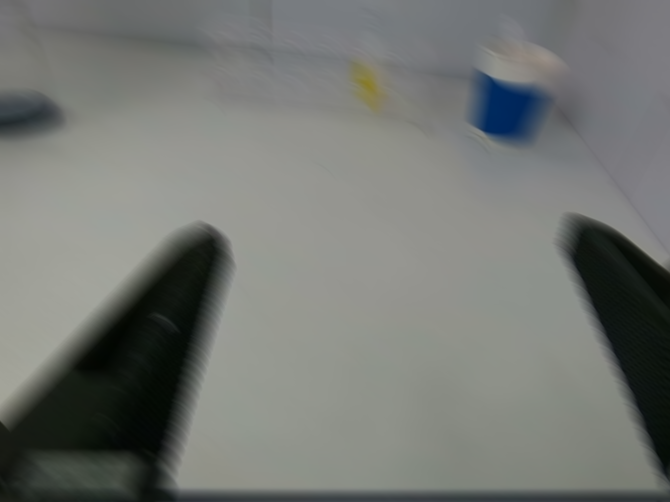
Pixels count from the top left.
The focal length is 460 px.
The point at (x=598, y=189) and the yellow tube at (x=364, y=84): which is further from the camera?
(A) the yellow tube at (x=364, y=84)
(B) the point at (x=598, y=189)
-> A
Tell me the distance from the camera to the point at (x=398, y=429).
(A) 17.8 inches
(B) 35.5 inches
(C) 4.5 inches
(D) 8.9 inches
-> D
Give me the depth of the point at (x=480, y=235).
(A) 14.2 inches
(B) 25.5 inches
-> A
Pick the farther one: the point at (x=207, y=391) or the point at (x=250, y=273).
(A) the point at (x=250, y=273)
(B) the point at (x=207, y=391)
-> A
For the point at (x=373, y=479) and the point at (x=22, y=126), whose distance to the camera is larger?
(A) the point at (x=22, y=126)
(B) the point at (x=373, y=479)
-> A
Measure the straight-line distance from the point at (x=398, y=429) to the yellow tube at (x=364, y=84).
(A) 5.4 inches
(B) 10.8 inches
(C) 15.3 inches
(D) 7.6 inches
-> C
